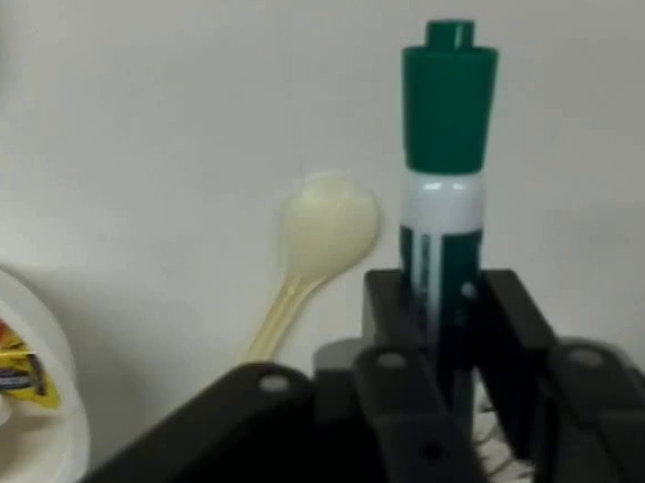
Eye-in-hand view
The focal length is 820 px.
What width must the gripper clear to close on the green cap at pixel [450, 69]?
1.6 centimetres
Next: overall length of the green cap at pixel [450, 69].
2.8 centimetres
